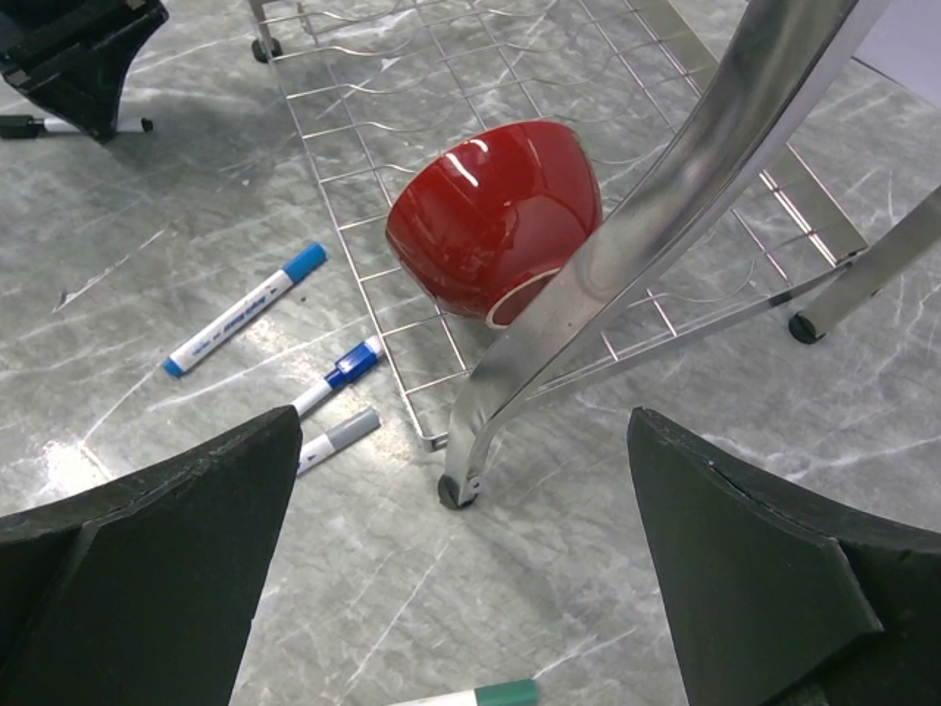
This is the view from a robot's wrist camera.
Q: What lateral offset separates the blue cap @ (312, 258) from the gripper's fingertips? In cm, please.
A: left 10.8
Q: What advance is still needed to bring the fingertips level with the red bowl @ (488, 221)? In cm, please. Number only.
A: 12.8
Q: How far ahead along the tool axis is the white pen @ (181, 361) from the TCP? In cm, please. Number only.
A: 13.3
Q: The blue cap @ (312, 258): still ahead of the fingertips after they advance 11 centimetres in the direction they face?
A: Yes
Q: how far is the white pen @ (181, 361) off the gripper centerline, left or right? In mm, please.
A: left 176
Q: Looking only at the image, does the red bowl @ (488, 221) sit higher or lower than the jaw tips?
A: Higher
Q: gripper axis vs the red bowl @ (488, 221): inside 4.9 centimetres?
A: Yes
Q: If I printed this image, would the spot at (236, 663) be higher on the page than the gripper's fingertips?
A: No
